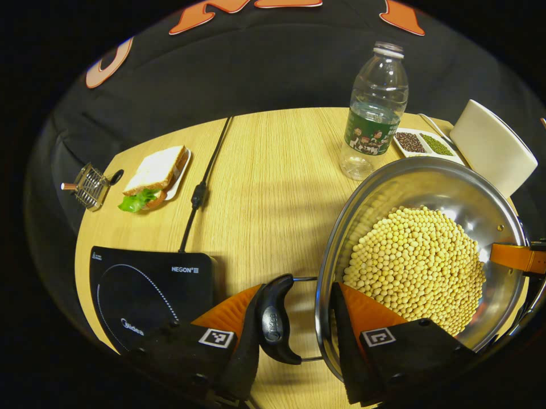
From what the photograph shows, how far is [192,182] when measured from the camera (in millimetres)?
286

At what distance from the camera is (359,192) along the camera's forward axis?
133 mm

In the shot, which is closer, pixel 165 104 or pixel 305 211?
pixel 305 211

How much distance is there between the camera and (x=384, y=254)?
0.157m

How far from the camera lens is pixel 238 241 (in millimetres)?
221

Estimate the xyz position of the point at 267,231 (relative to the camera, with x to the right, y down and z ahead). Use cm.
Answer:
(-0.7, 3.8, 22.4)

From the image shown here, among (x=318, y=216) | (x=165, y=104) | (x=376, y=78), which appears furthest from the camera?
(x=165, y=104)

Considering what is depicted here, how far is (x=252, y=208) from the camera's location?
24.4 cm

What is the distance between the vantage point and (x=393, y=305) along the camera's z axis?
12.2 cm

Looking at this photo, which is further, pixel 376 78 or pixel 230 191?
pixel 230 191

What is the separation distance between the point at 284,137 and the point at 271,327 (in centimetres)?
32.7

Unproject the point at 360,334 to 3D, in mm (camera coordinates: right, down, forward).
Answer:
(38, 71, 57)

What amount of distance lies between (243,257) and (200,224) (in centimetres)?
8.4

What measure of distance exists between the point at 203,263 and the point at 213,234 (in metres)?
0.066

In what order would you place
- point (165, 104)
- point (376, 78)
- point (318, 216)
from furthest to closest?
point (165, 104), point (318, 216), point (376, 78)

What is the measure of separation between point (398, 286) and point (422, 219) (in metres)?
0.099

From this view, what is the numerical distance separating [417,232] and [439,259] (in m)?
0.050

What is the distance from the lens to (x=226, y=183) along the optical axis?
275 millimetres

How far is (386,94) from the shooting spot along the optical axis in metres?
0.121

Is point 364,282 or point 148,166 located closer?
point 364,282

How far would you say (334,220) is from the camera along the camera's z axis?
0.221 meters

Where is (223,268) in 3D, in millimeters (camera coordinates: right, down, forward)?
(-62, 87, 203)

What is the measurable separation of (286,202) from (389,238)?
14.1 centimetres
